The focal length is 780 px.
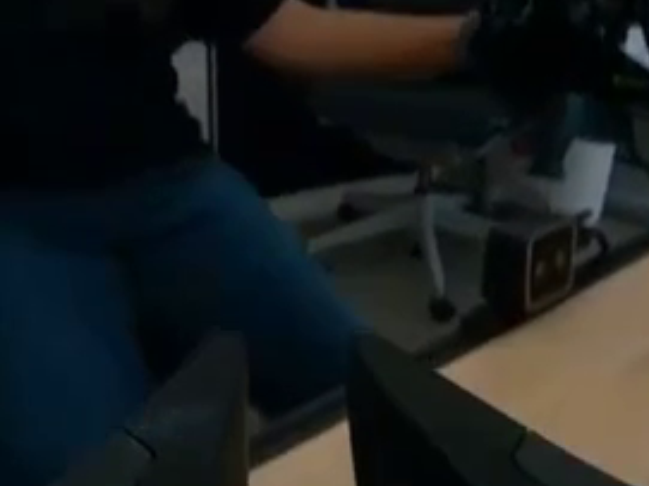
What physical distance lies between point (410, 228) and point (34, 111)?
5.861 ft

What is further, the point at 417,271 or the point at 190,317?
the point at 417,271

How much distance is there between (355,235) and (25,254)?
1734 mm

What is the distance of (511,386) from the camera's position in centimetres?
39.6

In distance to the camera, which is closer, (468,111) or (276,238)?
(276,238)

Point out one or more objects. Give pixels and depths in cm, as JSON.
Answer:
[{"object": "seated person", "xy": [29, 104], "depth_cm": 63.1}]

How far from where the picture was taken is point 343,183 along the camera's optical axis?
2687 millimetres

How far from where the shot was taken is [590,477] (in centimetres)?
7.0

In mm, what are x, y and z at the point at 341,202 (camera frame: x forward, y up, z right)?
(2606, 134, 46)

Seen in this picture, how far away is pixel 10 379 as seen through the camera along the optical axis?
576 millimetres

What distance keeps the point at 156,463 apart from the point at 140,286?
0.649 metres

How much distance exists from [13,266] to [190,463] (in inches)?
23.77

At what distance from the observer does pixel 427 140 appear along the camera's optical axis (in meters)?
1.987

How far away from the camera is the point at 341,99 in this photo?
2040 mm

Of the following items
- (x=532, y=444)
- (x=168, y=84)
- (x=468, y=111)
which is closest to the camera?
(x=532, y=444)

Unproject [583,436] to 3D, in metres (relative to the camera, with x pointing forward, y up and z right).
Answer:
(0.363, -0.086, 0.112)

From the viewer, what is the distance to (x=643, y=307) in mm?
468

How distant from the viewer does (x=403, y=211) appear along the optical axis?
7.836 feet
